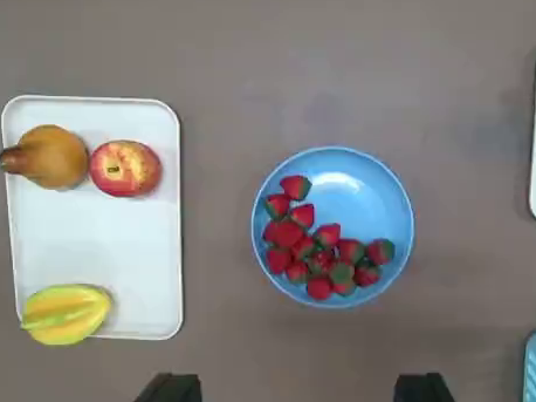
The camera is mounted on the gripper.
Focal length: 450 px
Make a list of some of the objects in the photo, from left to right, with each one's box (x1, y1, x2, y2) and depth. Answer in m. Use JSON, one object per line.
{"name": "white tray", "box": [1, 95, 183, 340], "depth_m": 0.586}
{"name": "red apple", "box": [90, 139, 162, 197], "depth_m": 0.511}
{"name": "blue bowl", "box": [252, 147, 414, 308], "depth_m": 0.563}
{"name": "red strawberry", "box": [264, 193, 290, 220], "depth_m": 0.542}
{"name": "red strawberry", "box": [266, 247, 291, 274], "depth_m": 0.556}
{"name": "red strawberry", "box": [275, 219, 304, 248], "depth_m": 0.549}
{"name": "red strawberry", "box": [280, 175, 311, 200], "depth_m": 0.540}
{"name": "red strawberry", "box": [286, 261, 309, 285], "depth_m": 0.558}
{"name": "red strawberry", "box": [290, 204, 315, 229], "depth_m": 0.546}
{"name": "red strawberry", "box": [293, 234, 316, 260], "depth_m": 0.549}
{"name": "red strawberry", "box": [307, 277, 332, 300], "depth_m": 0.560}
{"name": "red strawberry", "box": [314, 224, 341, 247], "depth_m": 0.546}
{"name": "red strawberry", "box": [329, 260, 355, 285], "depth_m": 0.535}
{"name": "red strawberry", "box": [337, 239, 365, 265], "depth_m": 0.548}
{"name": "red strawberry", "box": [353, 263, 380, 287], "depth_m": 0.555}
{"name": "red strawberry", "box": [366, 239, 396, 266], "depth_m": 0.550}

